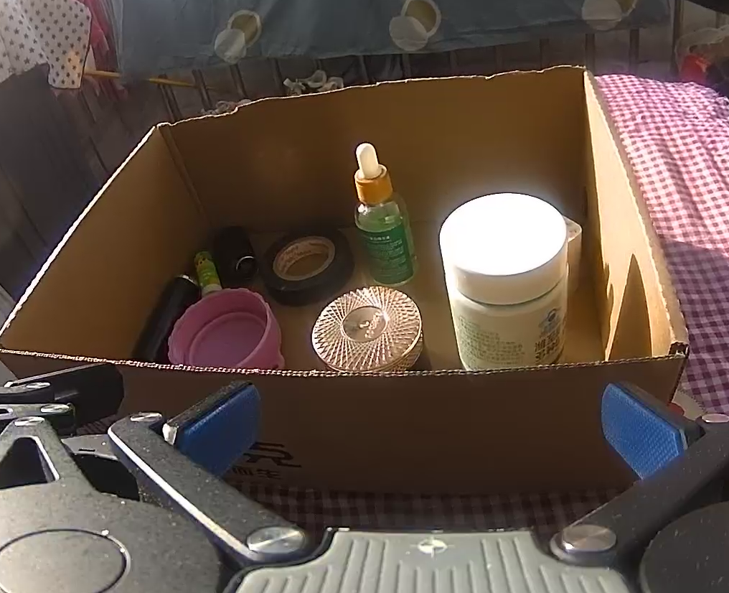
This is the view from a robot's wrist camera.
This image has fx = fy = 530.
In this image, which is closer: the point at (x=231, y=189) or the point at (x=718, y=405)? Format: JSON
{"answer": "point at (x=718, y=405)"}
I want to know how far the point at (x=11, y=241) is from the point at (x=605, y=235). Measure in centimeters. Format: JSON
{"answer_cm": 121.5}
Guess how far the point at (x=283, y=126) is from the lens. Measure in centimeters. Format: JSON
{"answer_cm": 34.3}
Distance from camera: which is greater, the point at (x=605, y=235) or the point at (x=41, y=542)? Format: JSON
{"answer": "point at (x=605, y=235)"}
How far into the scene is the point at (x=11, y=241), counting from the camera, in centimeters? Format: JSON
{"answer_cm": 103.0}
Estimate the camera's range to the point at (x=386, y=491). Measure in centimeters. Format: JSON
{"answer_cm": 24.3}
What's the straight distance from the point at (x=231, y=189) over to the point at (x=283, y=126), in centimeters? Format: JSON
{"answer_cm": 7.4}
